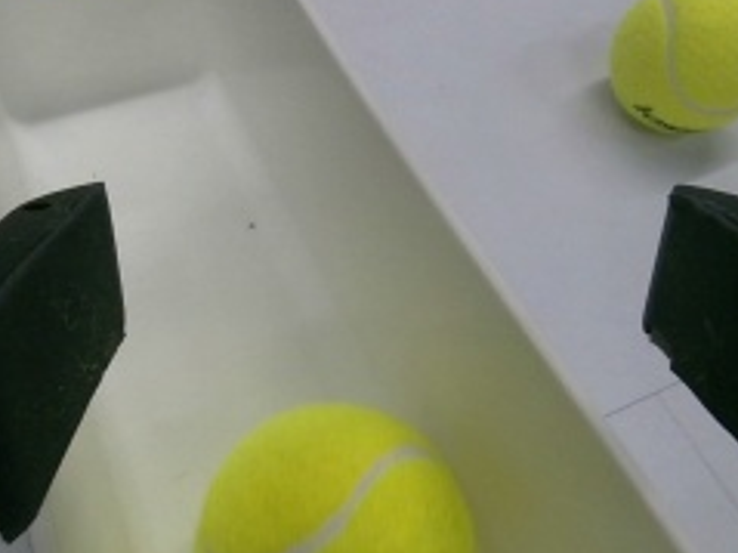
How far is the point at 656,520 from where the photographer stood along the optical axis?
0.375ft

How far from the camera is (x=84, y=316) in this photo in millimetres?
89

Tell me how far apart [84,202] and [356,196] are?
0.106 m

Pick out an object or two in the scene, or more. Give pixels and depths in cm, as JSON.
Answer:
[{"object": "bin", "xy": [165, 350], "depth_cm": 22.0}]

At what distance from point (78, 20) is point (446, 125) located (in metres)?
0.155

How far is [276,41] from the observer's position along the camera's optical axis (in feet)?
0.686

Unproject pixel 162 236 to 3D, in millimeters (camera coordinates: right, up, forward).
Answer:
(-76, 15, 244)

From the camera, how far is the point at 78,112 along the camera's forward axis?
269 mm

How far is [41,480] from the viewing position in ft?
0.255

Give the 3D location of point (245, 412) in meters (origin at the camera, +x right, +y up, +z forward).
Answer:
(-0.039, -0.043, 0.211)

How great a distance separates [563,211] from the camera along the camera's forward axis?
10.95 inches

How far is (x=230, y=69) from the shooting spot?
0.269 meters

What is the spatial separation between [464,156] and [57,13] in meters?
0.170

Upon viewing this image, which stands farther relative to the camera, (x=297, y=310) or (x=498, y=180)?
(x=498, y=180)

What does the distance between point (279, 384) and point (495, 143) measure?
0.485 feet

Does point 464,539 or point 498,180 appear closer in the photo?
point 464,539

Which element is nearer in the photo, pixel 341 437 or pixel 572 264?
pixel 341 437

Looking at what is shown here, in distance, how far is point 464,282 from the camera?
14.9 centimetres
